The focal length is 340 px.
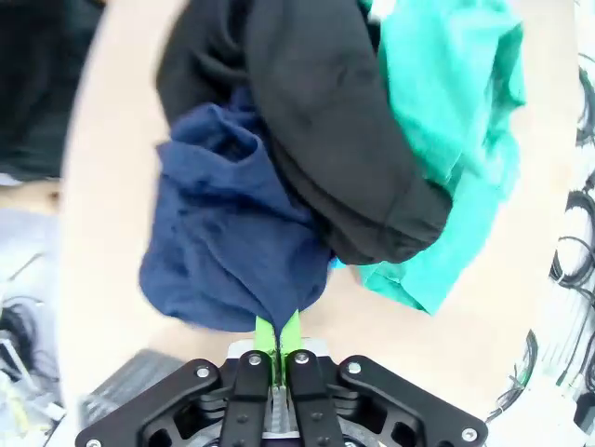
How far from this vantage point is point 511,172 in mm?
203

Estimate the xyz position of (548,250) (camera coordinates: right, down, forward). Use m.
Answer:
(0.326, 0.026, 0.339)

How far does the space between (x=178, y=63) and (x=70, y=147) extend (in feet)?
0.591

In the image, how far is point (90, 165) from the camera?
320 mm

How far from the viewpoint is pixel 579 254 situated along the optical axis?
0.478 m

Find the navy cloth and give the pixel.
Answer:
(223,241)

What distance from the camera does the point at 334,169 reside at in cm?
18.5

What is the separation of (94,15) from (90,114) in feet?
0.787

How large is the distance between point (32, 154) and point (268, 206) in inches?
18.95

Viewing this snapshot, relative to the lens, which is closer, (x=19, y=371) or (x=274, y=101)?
(x=274, y=101)

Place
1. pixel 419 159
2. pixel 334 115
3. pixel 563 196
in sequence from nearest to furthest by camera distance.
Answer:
pixel 334 115 < pixel 419 159 < pixel 563 196

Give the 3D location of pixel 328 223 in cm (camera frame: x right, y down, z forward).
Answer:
(2.3, -0.4, 20.4)

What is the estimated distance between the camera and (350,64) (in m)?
0.175

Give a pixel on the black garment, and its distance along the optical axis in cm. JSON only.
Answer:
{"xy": [344, 140], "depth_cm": 18.2}

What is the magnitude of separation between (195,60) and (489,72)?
0.682ft

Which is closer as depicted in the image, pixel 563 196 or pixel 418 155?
pixel 418 155

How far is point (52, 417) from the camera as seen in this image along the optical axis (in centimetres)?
120.1

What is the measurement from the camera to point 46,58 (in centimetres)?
33.8

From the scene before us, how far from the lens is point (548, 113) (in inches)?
12.44
